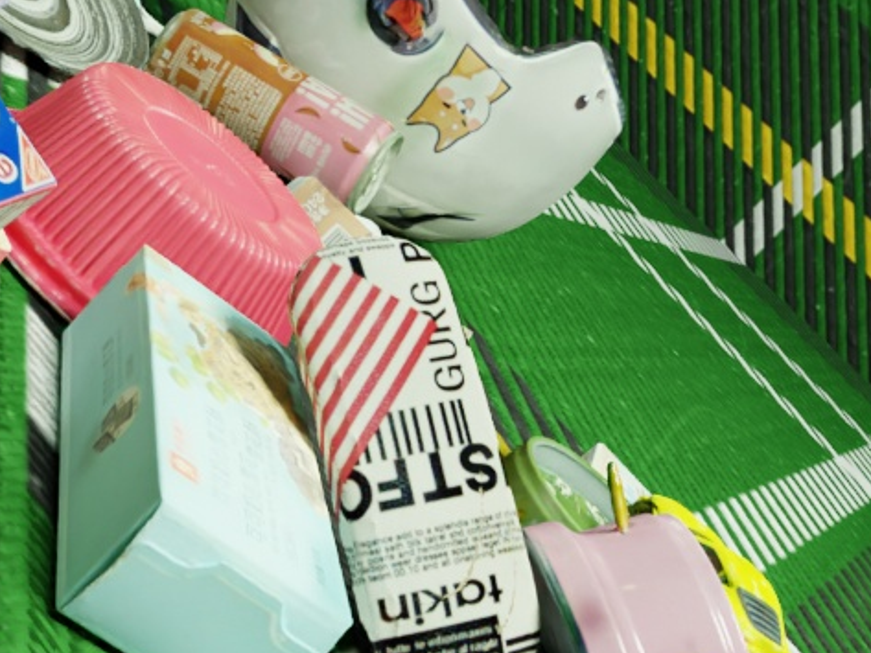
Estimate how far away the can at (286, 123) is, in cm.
96.3
